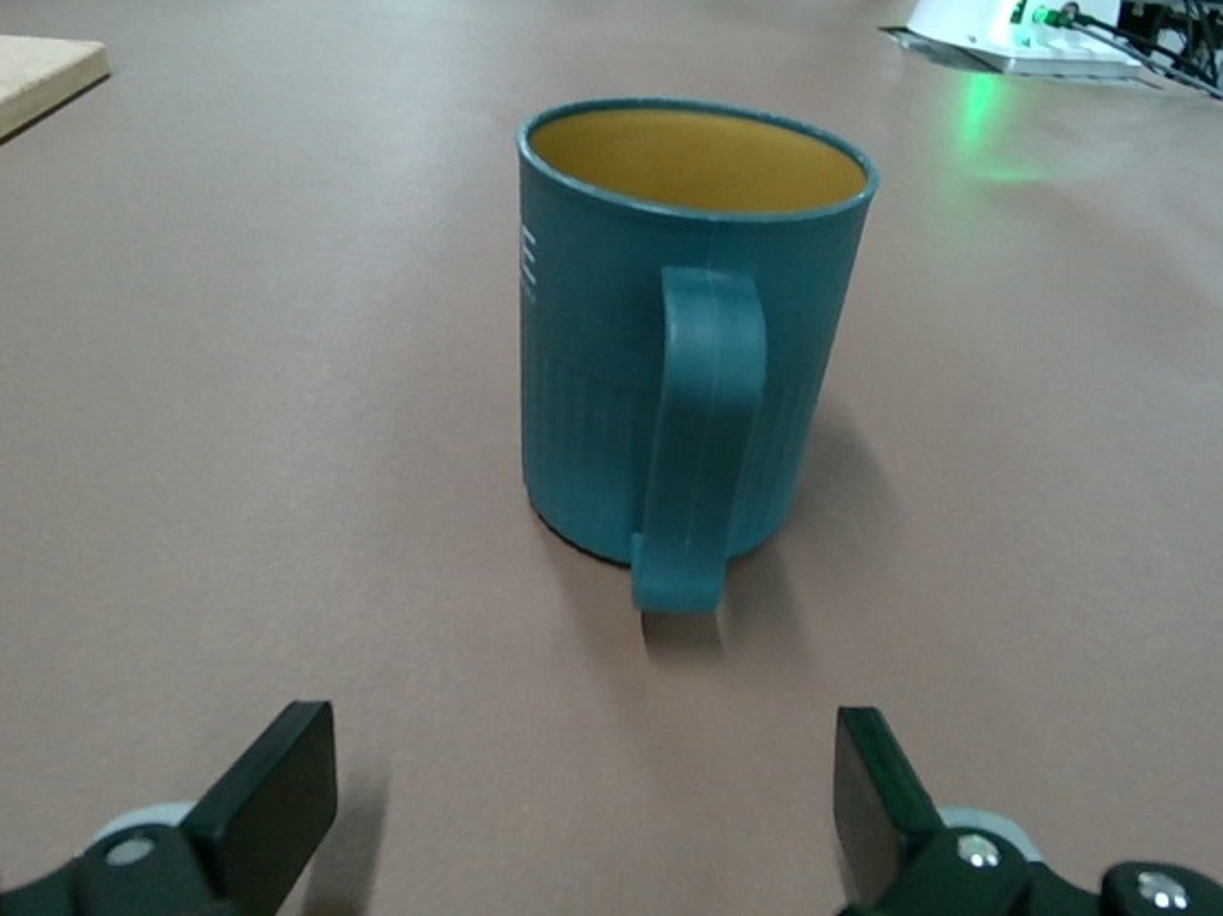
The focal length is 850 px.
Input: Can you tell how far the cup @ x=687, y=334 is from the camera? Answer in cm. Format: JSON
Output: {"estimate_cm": 14.9}
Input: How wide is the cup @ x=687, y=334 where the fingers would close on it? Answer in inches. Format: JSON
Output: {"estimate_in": 2.8}
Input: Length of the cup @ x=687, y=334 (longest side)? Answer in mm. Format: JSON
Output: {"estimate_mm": 118}
